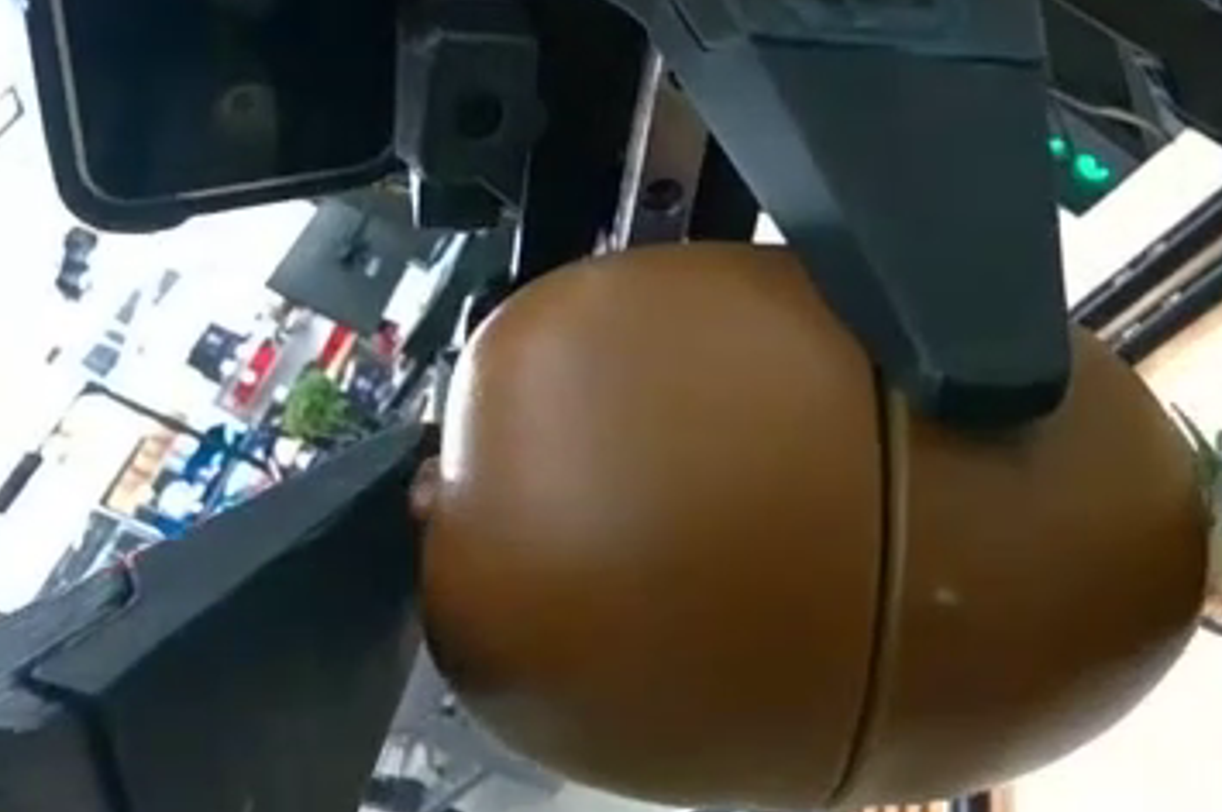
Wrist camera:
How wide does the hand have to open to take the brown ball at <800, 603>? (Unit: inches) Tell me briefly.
Something like 1.4in.
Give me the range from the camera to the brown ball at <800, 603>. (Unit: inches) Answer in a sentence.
It's 3.1in away.
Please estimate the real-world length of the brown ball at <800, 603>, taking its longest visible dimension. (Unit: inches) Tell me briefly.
Estimated 2.4in.
